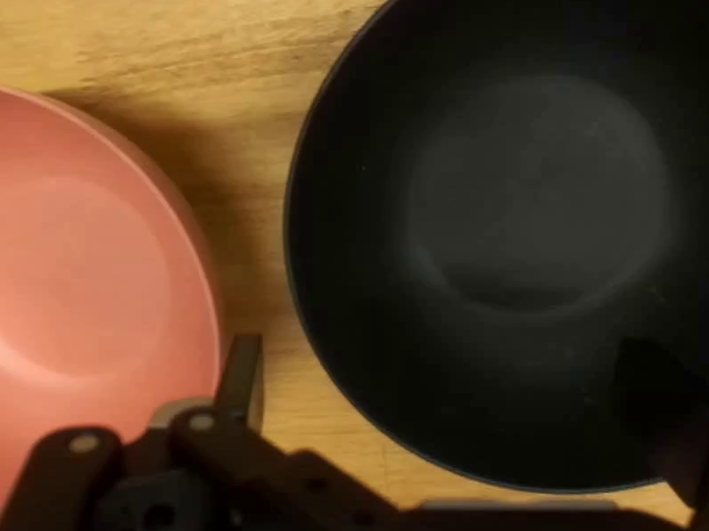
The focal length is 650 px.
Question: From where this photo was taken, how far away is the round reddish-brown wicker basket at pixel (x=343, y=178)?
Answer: no round reddish-brown wicker basket in this image

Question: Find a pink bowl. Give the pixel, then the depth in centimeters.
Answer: (x=71, y=276), 27.9 cm

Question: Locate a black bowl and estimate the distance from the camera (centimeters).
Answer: (x=535, y=198), 25.1 cm

